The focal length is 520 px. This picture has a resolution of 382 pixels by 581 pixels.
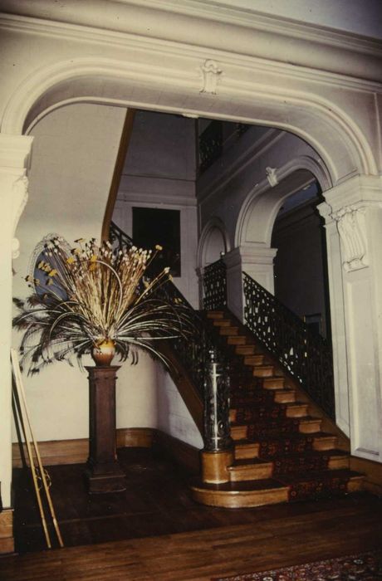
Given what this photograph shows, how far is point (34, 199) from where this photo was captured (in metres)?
6.64

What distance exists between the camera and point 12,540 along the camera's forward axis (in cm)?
344

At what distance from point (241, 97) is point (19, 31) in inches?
77.4

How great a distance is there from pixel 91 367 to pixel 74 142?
264 cm

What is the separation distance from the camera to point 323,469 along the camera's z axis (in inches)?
206

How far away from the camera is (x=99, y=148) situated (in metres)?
6.21

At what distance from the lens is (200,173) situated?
1166 centimetres

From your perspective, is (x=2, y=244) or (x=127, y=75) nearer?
(x=2, y=244)

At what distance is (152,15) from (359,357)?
3599mm

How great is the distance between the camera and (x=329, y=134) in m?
5.24

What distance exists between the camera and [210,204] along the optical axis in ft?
35.8

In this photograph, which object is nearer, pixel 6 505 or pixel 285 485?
pixel 6 505

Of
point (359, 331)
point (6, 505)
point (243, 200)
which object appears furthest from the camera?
point (243, 200)

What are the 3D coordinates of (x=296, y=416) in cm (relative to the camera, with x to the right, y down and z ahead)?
(130, 154, 637)

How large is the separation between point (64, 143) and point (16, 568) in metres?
4.51

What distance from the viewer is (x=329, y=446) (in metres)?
5.70

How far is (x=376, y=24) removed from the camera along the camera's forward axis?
4949 millimetres

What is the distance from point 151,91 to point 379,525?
13.3 feet

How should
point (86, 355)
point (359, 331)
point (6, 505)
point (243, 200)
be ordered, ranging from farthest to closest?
point (243, 200), point (86, 355), point (359, 331), point (6, 505)

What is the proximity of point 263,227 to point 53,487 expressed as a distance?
5.39m

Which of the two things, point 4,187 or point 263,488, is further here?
point 263,488

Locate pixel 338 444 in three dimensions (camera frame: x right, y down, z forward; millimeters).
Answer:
(1618, 1691, 5691)

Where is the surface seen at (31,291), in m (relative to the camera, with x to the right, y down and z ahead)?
(-2.11, 0.02, 6.88)
